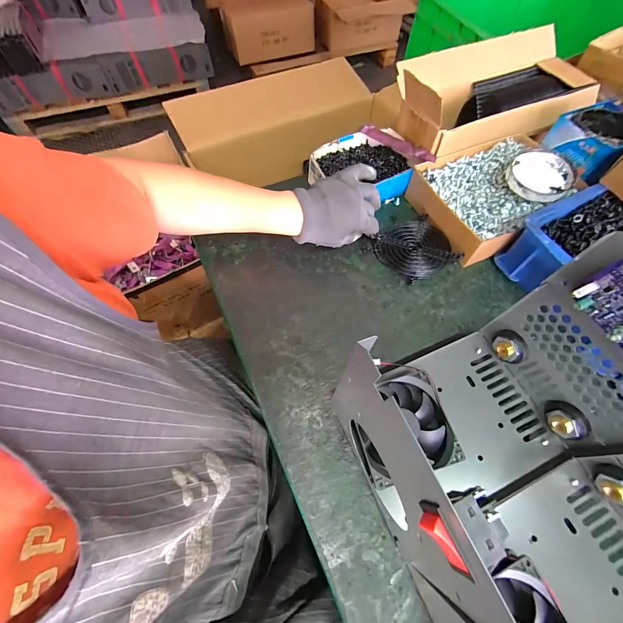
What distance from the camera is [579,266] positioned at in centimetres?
24.7

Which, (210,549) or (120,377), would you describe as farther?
(210,549)

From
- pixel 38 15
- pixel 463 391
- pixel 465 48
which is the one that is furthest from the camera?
pixel 38 15

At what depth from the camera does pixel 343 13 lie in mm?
1731

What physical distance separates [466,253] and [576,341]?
176 mm

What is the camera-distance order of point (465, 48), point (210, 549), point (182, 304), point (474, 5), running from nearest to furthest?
point (210, 549)
point (465, 48)
point (182, 304)
point (474, 5)

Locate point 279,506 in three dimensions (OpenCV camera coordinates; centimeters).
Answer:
(-4.8, 29.3, 45.5)

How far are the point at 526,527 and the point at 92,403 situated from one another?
1.259ft

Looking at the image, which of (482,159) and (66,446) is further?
(482,159)

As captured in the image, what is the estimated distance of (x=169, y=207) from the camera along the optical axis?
340 mm

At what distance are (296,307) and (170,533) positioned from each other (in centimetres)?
25.9

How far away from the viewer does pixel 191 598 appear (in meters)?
0.288

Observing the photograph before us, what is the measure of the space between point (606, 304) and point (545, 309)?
0.064 m

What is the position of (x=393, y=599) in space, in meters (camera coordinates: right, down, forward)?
(0.074, 0.258, 0.271)

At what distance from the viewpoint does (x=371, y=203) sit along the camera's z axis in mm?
408

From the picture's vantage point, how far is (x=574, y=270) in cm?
25.1

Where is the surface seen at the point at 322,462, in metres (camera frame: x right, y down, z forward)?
(0.011, 0.159, 0.318)

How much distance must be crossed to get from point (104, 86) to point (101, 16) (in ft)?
1.518

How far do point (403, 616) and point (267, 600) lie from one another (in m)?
0.186

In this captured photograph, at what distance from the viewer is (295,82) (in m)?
0.835

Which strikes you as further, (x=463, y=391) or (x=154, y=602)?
(x=463, y=391)

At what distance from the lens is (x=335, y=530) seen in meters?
0.293

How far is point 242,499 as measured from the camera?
0.352 metres
